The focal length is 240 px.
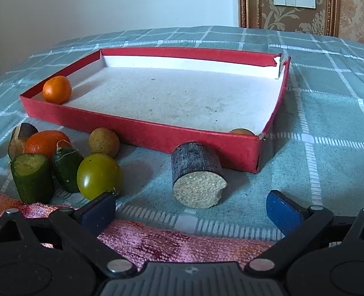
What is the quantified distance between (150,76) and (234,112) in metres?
0.153

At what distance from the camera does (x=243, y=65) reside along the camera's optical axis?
30.7cm

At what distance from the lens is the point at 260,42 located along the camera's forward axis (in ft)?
1.484

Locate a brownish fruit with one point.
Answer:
(241, 131)

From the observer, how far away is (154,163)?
0.647 ft

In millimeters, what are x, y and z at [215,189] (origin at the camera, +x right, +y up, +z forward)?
(20, -26, 147)

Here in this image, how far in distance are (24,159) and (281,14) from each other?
88.5 cm

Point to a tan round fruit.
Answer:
[104,142]

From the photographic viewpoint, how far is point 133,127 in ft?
0.638

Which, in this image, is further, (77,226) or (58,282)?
(77,226)

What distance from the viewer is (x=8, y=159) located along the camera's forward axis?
221mm

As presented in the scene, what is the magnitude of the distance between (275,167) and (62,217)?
15.5 cm

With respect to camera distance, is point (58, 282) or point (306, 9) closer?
point (58, 282)

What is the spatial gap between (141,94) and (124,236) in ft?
0.683

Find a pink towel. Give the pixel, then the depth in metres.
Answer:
(161, 242), 0.124 metres

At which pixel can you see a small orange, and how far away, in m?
[57,90], 0.286 m

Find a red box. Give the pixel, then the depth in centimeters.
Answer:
[194,141], 17.6 centimeters

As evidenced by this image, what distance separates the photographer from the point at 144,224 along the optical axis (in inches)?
5.92

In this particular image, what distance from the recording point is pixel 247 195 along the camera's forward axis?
162mm

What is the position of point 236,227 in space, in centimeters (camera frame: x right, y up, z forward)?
(3.3, -4.9, 14.2)

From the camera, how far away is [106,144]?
19.3 cm

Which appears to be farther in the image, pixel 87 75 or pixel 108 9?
pixel 108 9
